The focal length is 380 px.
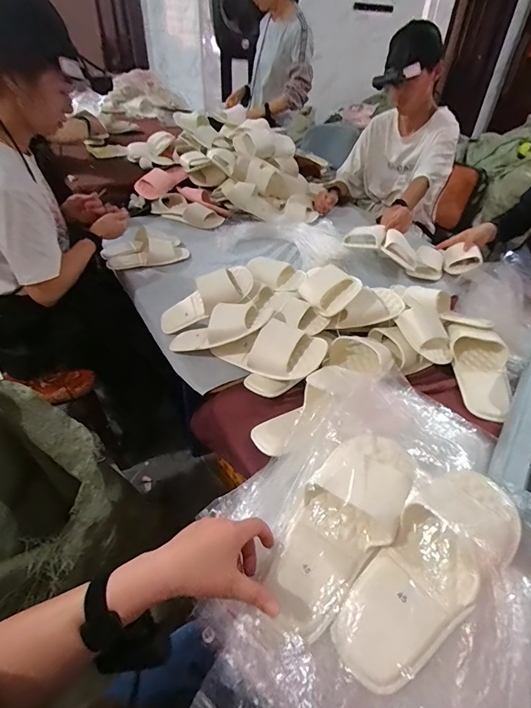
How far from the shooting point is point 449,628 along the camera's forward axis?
0.393 metres

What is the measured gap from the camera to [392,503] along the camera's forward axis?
47.5 cm

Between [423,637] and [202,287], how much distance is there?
73.0 cm

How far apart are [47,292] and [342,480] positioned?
2.659 ft

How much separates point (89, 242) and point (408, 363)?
81.4cm

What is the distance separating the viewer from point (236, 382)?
0.764m

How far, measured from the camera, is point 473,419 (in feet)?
2.250

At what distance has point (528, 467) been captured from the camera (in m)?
0.528

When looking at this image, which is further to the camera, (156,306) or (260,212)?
(260,212)

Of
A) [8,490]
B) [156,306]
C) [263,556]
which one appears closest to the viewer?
[263,556]

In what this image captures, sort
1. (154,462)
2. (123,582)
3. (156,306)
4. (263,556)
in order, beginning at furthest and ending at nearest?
(154,462) → (156,306) → (263,556) → (123,582)

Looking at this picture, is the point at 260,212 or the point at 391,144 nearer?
the point at 260,212

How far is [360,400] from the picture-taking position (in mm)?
590

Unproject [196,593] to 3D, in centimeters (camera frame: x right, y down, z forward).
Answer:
(-6.9, 23.7, 37.1)

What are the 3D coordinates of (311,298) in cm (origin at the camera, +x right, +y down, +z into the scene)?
(10.1, -12.4, 83.5)

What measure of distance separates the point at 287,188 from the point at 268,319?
0.976 meters

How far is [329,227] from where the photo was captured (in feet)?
4.325

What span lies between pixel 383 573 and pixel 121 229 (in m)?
1.010

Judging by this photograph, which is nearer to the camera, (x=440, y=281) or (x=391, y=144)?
(x=440, y=281)

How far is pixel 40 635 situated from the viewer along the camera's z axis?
1.136ft

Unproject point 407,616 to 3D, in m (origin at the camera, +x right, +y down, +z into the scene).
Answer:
(0.151, 0.279, 0.399)

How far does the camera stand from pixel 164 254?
45.09 inches

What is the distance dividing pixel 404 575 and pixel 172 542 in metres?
0.262
